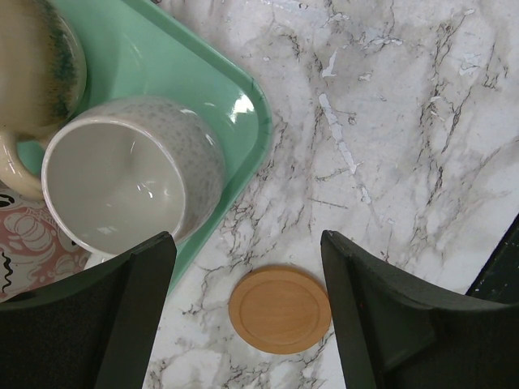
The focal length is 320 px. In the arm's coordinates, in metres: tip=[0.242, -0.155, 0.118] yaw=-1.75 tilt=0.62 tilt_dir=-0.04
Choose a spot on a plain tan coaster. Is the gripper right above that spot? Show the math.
Plain tan coaster: pixel (280, 312)
Going straight down, the gripper lands at: (265, 187)
Gap right in the picture ≈ 0.013 m
Gap up in the picture ≈ -0.111 m
Picture right, in the arm's axes = (cos(yaw), sin(yaw)) = (cos(-1.75), sin(-1.75)) = (-0.178, -0.984)
Picture up, in the arm's axes = (-sin(yaw), cos(yaw)) = (0.984, -0.178)
Move = gap right · picture right + gap up · picture up = 0.013 · (-0.178, -0.984) + (-0.111) · (0.984, -0.178) = (-0.112, 0.007) m
Target = tip + move = (0.242, -0.155) + (-0.112, 0.007) = (0.130, -0.148) m
Distance to move = √((-0.112)² + 0.007²) = 0.112 m
Lined up (within 0.02 m)? 0.112 ≥ 0.02, so no
